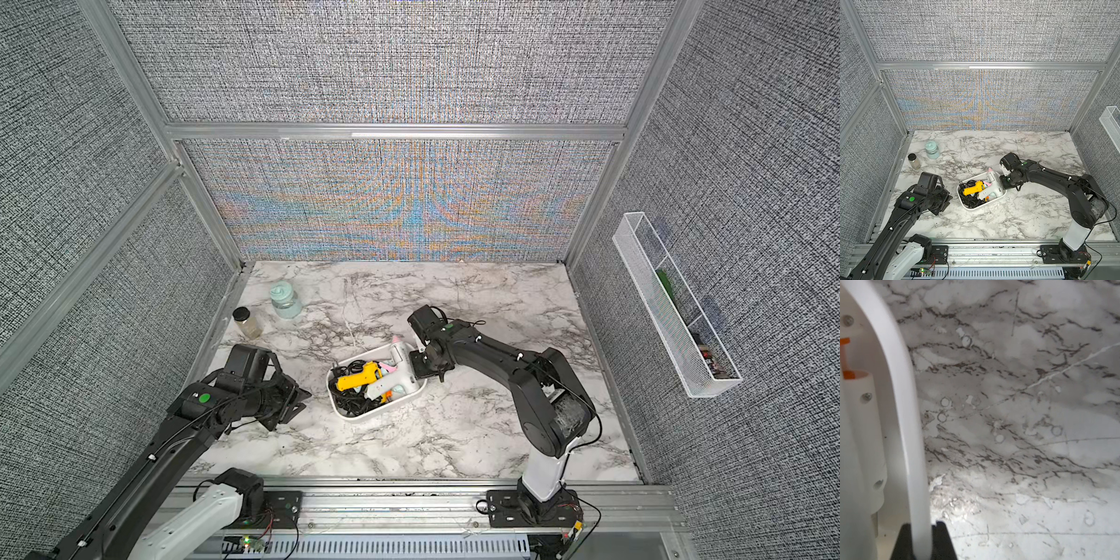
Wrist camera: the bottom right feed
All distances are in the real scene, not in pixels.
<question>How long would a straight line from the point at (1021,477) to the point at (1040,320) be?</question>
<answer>3.0 in</answer>
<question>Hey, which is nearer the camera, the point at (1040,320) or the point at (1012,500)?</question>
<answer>the point at (1040,320)</answer>
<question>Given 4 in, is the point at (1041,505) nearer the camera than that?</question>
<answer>no</answer>
